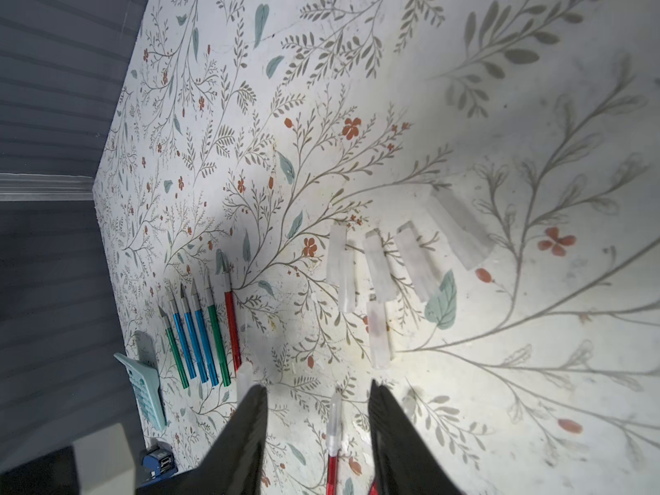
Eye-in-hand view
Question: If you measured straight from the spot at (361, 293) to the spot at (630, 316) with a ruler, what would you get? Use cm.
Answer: 12.8 centimeters

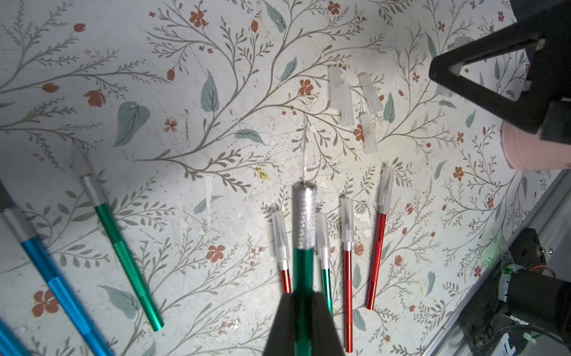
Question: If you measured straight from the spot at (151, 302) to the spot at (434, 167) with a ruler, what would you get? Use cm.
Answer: 31.9 centimeters

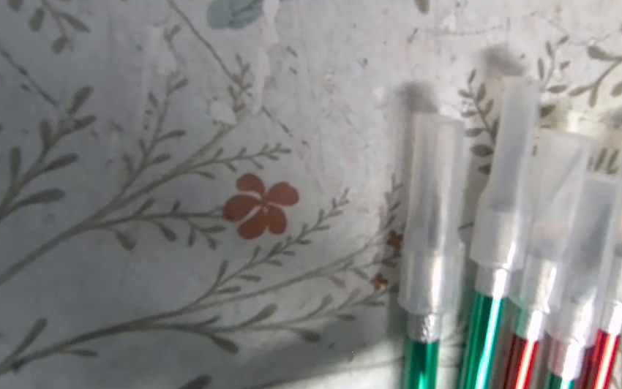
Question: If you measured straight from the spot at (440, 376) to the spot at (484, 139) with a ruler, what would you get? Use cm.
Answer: 5.7 centimeters

